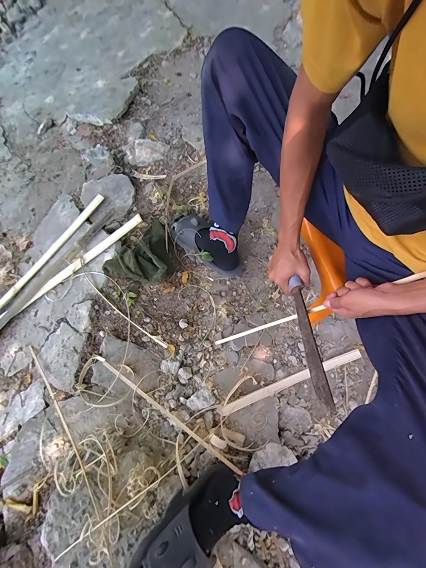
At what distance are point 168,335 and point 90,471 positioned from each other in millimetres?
359

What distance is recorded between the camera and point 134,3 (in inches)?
56.78

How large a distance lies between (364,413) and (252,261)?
1.827 feet

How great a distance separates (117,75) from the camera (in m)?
1.208

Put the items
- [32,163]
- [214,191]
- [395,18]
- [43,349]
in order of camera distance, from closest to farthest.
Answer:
[395,18], [214,191], [43,349], [32,163]

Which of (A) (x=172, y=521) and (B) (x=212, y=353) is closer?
(A) (x=172, y=521)

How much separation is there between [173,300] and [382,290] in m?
0.555

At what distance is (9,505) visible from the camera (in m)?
0.601

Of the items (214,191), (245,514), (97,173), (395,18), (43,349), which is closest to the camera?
(395,18)

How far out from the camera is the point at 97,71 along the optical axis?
125.8cm

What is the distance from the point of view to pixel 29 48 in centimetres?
145.0

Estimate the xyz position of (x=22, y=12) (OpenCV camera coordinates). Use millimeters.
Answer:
(-1179, -1683, 1573)

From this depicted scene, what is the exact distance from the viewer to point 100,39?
1366mm

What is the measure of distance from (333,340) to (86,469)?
72.8cm

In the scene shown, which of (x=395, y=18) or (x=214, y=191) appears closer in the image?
(x=395, y=18)

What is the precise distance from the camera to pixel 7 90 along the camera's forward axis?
4.368ft

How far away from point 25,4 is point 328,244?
93.32 inches

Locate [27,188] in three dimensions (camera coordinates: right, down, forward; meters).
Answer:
(-0.808, -0.419, 1.108)

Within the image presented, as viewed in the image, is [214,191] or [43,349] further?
[43,349]

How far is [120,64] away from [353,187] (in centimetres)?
148.0

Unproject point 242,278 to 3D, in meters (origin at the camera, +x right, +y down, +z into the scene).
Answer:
(0.099, -0.019, 0.842)

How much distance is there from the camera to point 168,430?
0.677m

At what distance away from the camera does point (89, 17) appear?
1433 mm
